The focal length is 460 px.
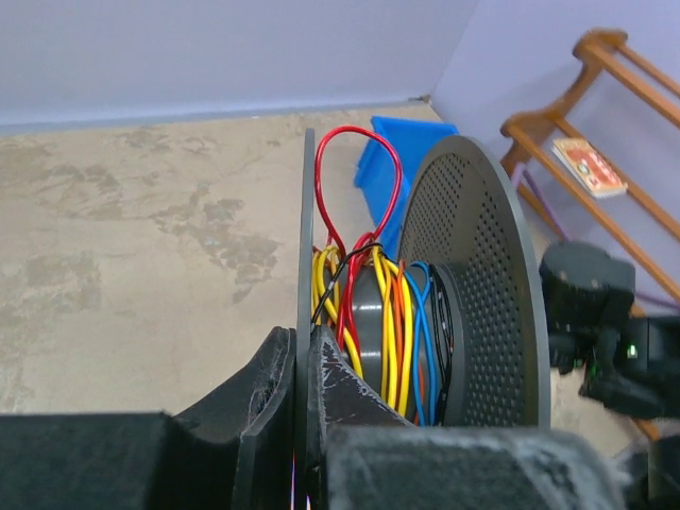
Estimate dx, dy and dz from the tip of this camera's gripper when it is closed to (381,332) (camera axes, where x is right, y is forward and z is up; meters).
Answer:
(0.027, 0.028, -0.003)

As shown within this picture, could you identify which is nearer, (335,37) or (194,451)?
(194,451)

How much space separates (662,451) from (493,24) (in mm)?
758

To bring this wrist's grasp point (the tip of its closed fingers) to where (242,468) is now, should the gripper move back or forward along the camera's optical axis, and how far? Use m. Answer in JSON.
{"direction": "back", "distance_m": 0.101}

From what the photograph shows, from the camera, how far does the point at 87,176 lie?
0.60 m

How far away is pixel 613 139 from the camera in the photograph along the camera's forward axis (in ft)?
2.41

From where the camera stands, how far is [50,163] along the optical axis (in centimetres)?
59.0

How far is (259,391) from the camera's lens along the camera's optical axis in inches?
3.50

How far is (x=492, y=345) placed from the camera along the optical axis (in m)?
0.15

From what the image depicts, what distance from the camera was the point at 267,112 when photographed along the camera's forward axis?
2.655ft

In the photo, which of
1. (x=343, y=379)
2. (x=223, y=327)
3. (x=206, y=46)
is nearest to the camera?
(x=343, y=379)

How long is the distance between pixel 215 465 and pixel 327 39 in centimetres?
83.3

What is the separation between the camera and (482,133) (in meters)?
0.95

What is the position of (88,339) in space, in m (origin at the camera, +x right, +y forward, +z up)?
(-0.266, 0.471, -0.089)

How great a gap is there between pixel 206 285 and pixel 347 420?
1.662ft

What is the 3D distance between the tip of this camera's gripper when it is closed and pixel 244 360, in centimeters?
38.9

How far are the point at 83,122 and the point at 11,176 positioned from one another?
5.57 inches

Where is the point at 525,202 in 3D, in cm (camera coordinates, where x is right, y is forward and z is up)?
(34.8, 86.7, 9.9)

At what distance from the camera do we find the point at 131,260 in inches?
21.36

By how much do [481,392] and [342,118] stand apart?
77.5 centimetres

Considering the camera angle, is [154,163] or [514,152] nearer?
[154,163]

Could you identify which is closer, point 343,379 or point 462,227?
point 343,379

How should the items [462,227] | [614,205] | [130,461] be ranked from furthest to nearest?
[614,205] > [462,227] > [130,461]

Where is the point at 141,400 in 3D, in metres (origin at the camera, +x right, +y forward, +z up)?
(-0.201, 0.452, -0.147)

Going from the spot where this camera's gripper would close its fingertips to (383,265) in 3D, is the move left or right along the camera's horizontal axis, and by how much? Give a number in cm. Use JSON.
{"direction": "right", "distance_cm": 2.9}

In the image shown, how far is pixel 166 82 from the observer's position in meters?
0.69

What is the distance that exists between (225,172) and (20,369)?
0.37 metres
